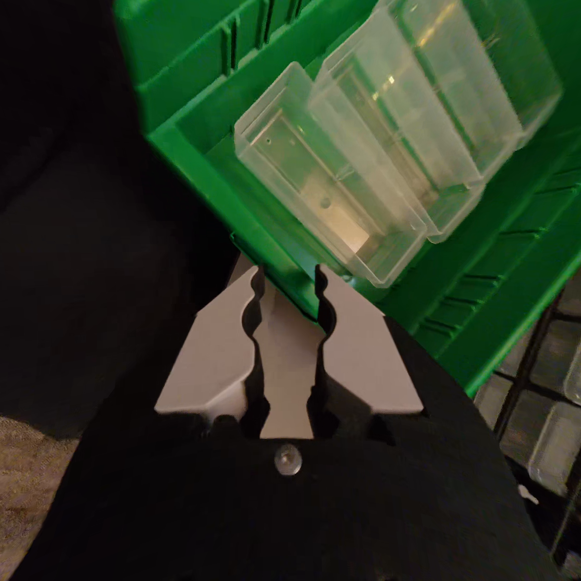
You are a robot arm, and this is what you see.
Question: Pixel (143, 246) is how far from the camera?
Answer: 17.6 centimetres

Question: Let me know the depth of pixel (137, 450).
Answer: 5.4 centimetres

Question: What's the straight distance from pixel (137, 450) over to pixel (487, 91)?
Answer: 29.7 centimetres

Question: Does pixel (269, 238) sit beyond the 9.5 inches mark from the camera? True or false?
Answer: false

